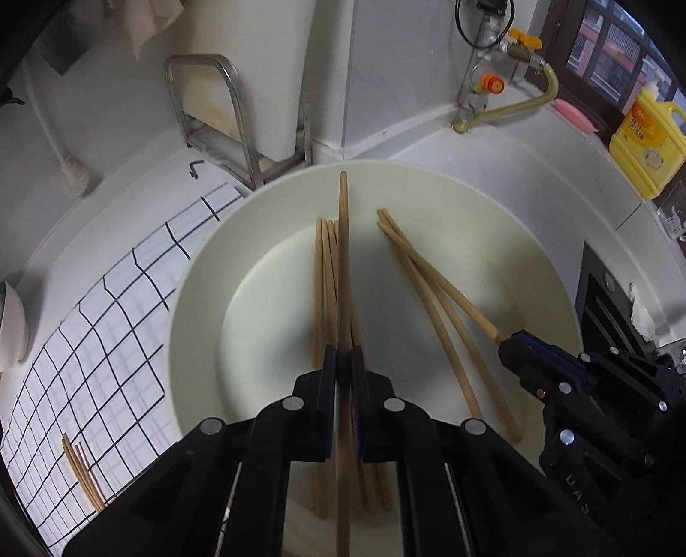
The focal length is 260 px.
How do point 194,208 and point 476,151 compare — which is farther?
point 476,151

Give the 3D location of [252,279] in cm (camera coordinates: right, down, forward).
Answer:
(-7.3, -0.7, 20.6)

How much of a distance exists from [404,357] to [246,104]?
24.6cm

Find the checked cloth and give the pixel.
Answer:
[107, 343]

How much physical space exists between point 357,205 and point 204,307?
0.156m

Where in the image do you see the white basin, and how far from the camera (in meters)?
[536, 257], 0.179 meters

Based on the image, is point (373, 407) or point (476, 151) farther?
point (476, 151)

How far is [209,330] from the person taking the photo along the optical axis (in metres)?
0.168

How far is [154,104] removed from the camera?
9.37 inches

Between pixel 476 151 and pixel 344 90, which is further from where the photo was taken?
pixel 476 151

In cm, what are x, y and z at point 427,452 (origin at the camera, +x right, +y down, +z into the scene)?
(2.3, 4.4, 5.7)

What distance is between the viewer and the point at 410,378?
18.0 cm

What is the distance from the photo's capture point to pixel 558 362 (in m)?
0.093

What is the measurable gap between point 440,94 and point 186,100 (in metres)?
0.383

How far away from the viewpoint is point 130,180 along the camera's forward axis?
11.25 inches

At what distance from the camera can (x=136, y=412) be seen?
166 mm

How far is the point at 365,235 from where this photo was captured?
0.759ft

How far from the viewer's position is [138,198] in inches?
11.06

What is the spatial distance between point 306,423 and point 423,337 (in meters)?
0.142
